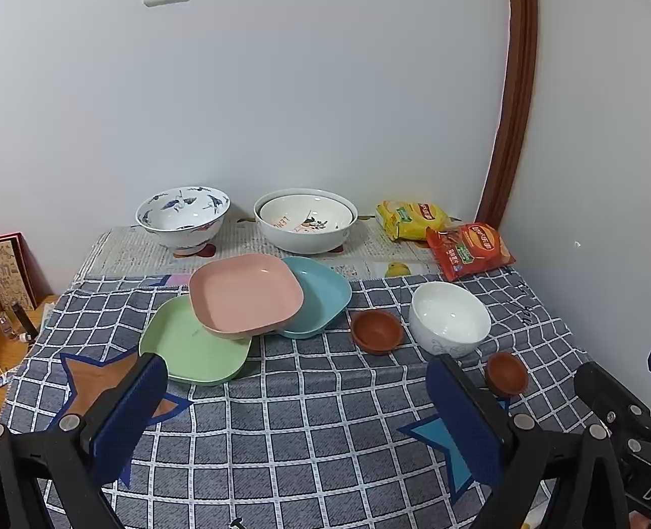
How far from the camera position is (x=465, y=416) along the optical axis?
0.08 metres

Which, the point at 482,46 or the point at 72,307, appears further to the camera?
the point at 482,46

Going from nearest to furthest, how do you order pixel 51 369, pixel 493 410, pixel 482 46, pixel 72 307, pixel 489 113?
pixel 493 410 < pixel 51 369 < pixel 72 307 < pixel 482 46 < pixel 489 113

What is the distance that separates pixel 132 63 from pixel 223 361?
0.58 m

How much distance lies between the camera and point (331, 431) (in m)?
0.31

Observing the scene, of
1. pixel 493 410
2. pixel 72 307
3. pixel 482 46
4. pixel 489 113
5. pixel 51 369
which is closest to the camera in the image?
pixel 493 410

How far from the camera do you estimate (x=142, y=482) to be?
21.4cm

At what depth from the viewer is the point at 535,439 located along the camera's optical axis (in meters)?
0.06

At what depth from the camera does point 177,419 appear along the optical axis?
28.6cm

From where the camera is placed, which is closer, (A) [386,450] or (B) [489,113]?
(A) [386,450]

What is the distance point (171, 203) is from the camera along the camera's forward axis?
0.58m

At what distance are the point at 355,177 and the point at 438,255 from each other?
0.26 meters

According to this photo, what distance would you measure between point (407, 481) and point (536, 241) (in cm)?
66.8

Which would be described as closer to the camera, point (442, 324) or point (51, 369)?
point (51, 369)

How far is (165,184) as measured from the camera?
1.925ft

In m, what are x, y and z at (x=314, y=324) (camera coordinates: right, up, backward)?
(-0.014, -0.084, -0.434)

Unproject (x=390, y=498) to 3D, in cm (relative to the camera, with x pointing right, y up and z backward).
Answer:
(7.3, -23.5, -24.5)

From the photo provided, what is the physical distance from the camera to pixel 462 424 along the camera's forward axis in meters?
0.08

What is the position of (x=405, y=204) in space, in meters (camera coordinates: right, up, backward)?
(0.180, 0.135, -0.674)

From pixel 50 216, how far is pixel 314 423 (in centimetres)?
75.4

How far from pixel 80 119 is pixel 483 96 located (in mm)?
940

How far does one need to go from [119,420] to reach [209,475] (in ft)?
0.81

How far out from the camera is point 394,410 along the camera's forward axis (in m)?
0.33
